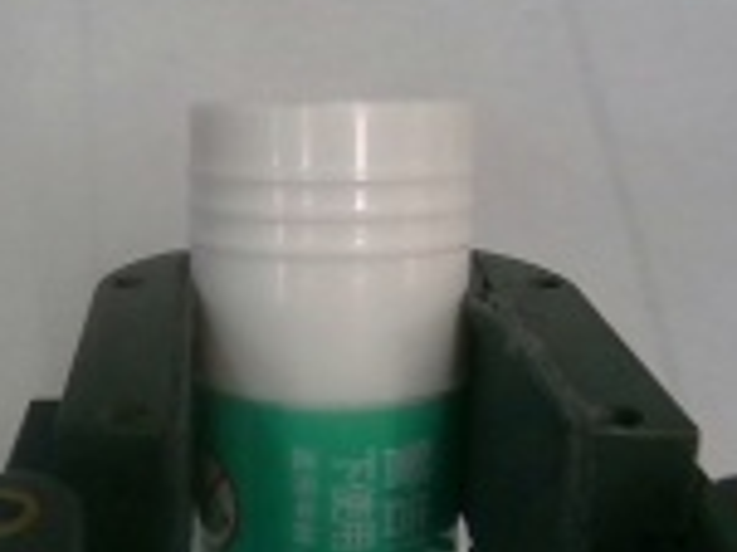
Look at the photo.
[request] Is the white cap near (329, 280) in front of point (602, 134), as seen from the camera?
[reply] Yes.
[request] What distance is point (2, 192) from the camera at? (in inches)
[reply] 6.8 inches.
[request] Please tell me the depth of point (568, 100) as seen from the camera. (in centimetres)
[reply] 19.7 centimetres.
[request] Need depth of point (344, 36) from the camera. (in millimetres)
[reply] 196 millimetres.
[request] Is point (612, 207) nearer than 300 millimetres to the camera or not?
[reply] Yes.
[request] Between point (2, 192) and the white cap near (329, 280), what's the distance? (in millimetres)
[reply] 102 millimetres.
